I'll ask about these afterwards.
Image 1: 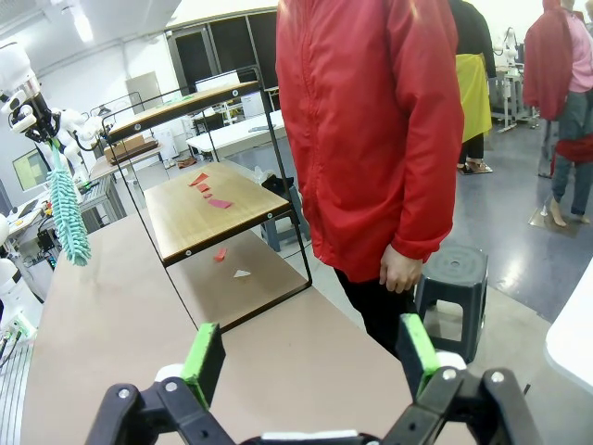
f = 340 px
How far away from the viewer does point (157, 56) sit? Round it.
Approximately 534 centimeters
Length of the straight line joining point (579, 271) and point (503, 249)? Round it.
Approximately 49 centimeters
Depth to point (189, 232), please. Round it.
Approximately 48 centimeters
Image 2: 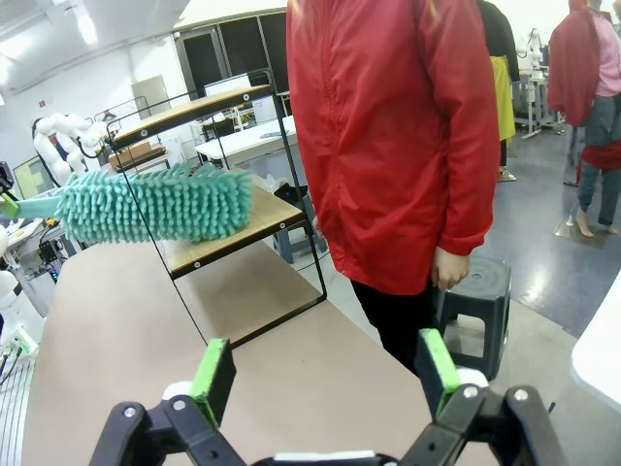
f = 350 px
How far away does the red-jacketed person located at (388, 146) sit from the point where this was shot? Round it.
Approximately 53 centimeters
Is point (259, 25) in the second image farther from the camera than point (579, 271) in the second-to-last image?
Yes
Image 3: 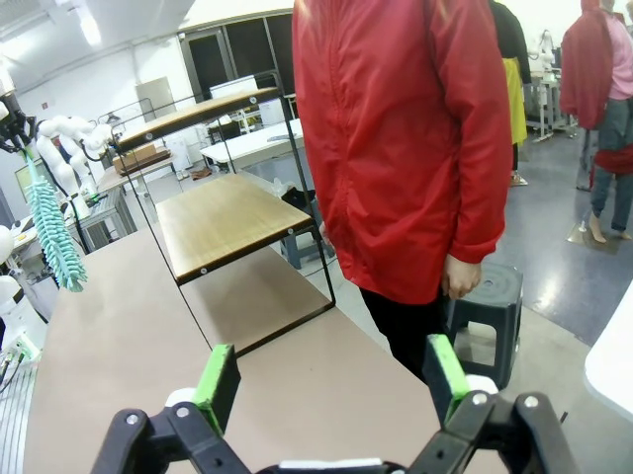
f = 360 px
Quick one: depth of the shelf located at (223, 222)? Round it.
Approximately 55 centimeters
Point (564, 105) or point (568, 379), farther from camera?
Point (564, 105)
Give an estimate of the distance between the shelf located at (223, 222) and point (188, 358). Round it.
Approximately 23 centimeters
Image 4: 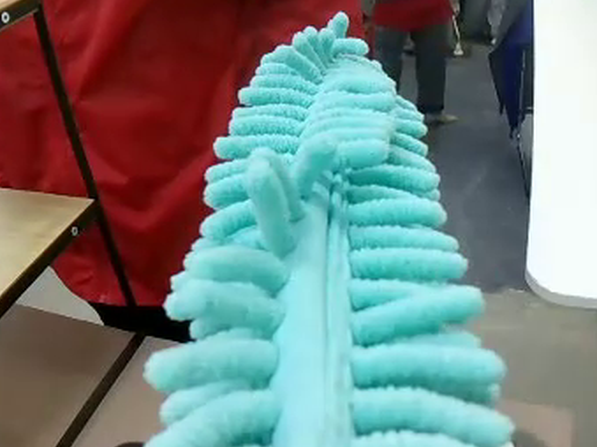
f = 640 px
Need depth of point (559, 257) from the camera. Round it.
Approximately 63 centimeters
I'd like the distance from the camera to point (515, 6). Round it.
Approximately 210 centimeters
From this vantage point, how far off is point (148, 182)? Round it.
Approximately 69 centimeters
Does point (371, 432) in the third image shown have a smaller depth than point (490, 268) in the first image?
Yes
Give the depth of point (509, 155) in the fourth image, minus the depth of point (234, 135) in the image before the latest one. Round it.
-334 centimeters
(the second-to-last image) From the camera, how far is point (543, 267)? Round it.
Approximately 166 centimeters
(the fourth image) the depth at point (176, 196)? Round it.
Approximately 71 centimeters
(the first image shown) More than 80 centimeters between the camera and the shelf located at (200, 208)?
No
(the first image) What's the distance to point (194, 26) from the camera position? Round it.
Approximately 580 centimeters
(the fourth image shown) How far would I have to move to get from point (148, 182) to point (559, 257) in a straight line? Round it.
Approximately 45 centimeters
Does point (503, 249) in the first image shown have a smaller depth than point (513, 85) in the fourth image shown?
Yes
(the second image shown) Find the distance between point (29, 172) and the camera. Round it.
Approximately 240 centimeters
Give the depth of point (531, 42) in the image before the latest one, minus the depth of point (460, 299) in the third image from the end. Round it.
218 centimeters
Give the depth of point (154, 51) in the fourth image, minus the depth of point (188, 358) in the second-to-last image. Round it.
10 centimeters
